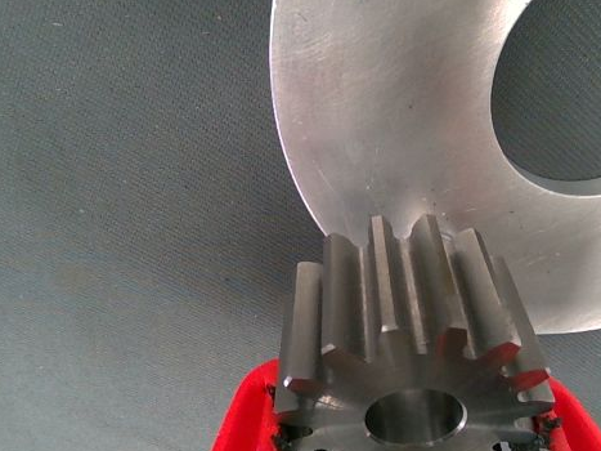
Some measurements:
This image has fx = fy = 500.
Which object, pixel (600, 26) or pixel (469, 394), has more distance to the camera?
Pixel (600, 26) sits farther back.

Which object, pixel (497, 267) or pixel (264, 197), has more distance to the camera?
Pixel (264, 197) sits farther back.

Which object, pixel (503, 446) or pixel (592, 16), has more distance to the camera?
Pixel (503, 446) sits farther back.

